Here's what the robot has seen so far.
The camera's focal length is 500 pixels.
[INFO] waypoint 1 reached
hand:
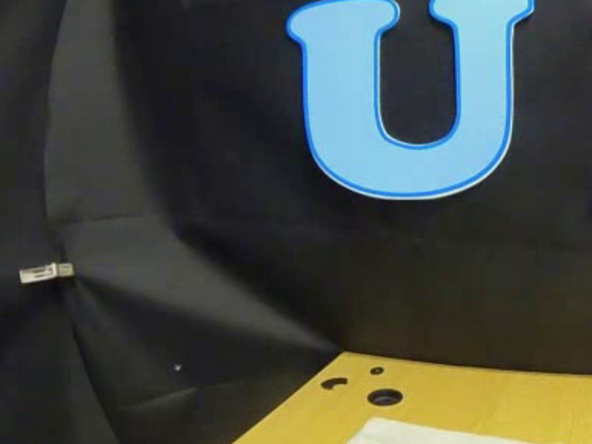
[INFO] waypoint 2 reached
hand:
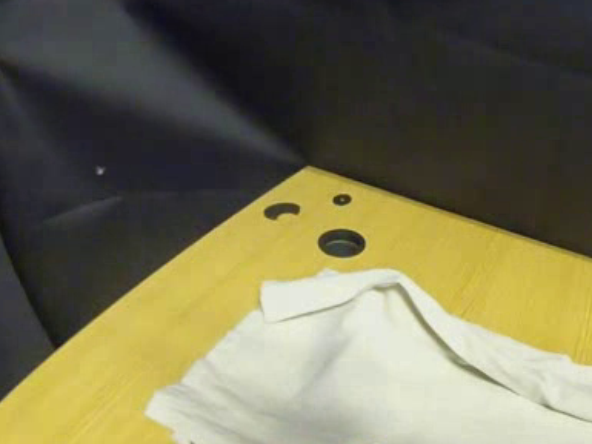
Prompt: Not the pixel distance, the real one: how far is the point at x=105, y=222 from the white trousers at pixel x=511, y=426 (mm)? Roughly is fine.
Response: Around 677 mm, point to point.

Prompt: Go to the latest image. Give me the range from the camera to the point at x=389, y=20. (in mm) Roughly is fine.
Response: Its depth is about 442 mm.

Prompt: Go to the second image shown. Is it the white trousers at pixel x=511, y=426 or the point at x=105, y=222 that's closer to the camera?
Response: The white trousers at pixel x=511, y=426 is closest.

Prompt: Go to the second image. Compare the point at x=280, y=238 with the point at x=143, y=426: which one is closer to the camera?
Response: The point at x=143, y=426 is closest.

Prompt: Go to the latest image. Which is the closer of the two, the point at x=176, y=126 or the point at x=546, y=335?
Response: The point at x=546, y=335 is the nearer one.

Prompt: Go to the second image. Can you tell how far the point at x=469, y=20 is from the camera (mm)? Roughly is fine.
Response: Depth: 393 mm.

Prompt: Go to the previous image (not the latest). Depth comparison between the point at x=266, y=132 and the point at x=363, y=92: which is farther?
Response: That would be the point at x=266, y=132.

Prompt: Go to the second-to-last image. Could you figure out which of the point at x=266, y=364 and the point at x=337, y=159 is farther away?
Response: The point at x=266, y=364 is more distant.

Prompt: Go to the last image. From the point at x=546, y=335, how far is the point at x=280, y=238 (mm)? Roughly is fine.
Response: I get 323 mm.

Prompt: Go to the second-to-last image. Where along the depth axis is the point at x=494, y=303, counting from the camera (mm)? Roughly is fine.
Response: Approximately 651 mm.

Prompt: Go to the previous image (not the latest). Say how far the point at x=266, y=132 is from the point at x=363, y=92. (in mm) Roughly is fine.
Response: Around 172 mm.

